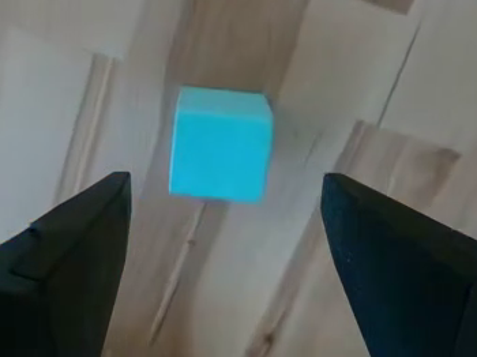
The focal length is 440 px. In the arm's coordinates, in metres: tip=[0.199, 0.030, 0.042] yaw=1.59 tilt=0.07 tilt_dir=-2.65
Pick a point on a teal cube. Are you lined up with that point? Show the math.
Teal cube: at (221, 146)
Spot straight below the gripper: (230, 156)
Error right in the picture ≈ -0.002 m
Error up in the picture ≈ 0.003 m
Picture right, in the arm's axes = (cos(yaw), sin(yaw)) = (cos(1.59), sin(1.59)) = (-0.019, 1.000)
Picture up, in the arm's axes = (-sin(yaw), cos(yaw)) = (-1.000, -0.019)
Move = error right × picture right + error up × picture up = -0.002 × (-0.019, 1.000) + 0.003 × (-1.000, -0.019) = (-0.003, -0.002) m
Target = tip + move = (0.199, 0.030) + (-0.003, -0.002) = (0.196, 0.028) m
Length of the move = √((-0.003)² + (-0.002)²) = 0.004 m
Lined up (within 0.02 m)? 0.004 < 0.02, so yes
